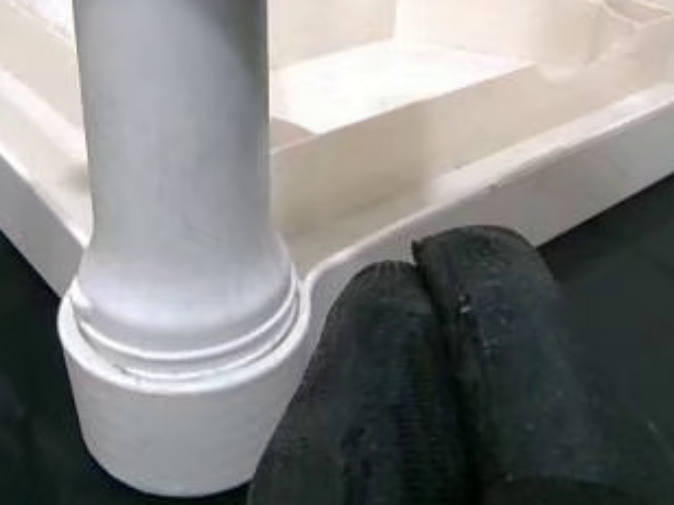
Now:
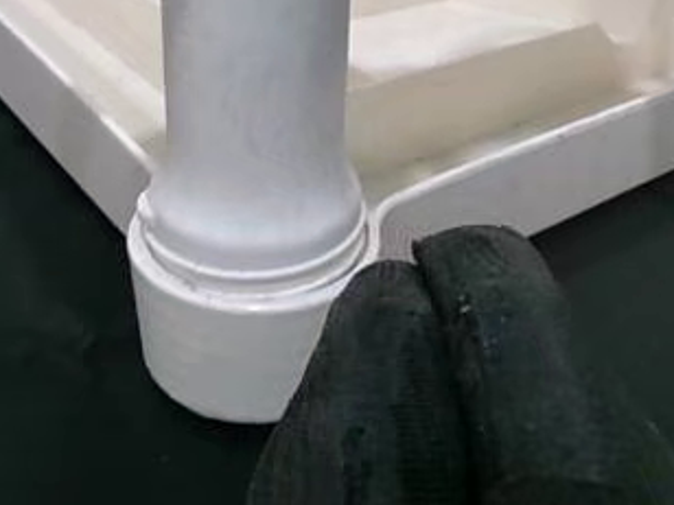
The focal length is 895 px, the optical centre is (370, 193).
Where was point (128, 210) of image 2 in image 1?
[63, 281]
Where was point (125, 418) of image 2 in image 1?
[64, 496]
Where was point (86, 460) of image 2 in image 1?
out of view
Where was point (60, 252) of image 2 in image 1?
out of view
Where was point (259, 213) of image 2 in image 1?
[187, 289]
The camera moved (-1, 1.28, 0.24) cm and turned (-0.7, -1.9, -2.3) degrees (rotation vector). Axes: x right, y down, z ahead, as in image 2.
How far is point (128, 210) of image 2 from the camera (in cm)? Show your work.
Match in image 1: (63, 281)
Lens distortion: small
Without the rotation = (63, 281) rotated by (0.7, 1.9, 2.3) degrees = (93, 257)
Parallax in y = 257 − 210 = 47 px
Pixels from centre = 257 − 193 = 64 px
Depth = (focal length × move down − pixels from centre × move ahead) / parallax = (895 × 1.28 − 64 × 0.24) / 47 = (1145.6 − 15.36) / 47 = 1130.24 / 47 = 24.0 cm
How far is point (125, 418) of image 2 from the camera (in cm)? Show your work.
Match in image 1: (64, 496)
Lens distortion: small
Without the rotation = (64, 496) rotated by (0.7, 1.9, 2.3) degrees = (86, 469)
Parallax in y = 469 − 418 = 51 px
Pixels from centre = 469 − 193 = 276 px
Depth = (focal length × move down − pixels from centre × move ahead) / parallax = (895 × 1.28 − 276 × 0.24) / 51 = (1145.6 − 66.24) / 51 = 1079.36 / 51 = 21.2 cm
